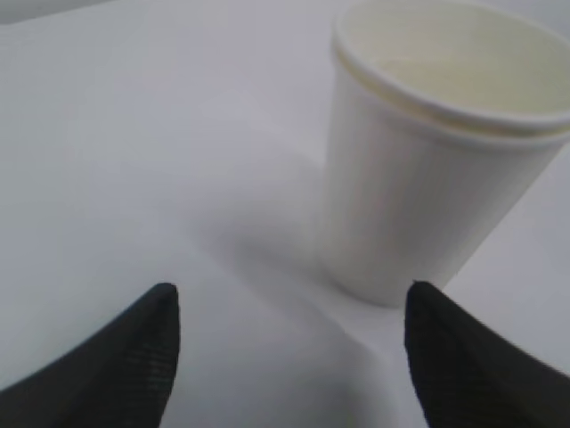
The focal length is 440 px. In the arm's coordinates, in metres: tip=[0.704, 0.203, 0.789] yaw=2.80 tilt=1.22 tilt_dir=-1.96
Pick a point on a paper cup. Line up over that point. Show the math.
Paper cup: at (429, 170)
Going straight down, the gripper lands at: (282, 360)
Offset right in the picture: about 0.027 m
Offset up in the picture: about 0.014 m
Picture right, in the arm's axes = (cos(yaw), sin(yaw)) = (cos(2.80), sin(2.80)) = (-0.942, 0.335)
Picture up, in the arm's axes = (-sin(yaw), cos(yaw)) = (-0.335, -0.942)
Move = offset right * picture right + offset up * picture up = 0.027 * (-0.942, 0.335) + 0.014 * (-0.335, -0.942) = (-0.030, -0.004) m
New position = tip + move = (0.704, 0.203) + (-0.030, -0.004) = (0.674, 0.199) m
Length of the move = sqrt((-0.030)^2 + (-0.004)^2) = 0.030 m
Lined up to begin with (within 0.02 m)? 0.030 >= 0.02, so no
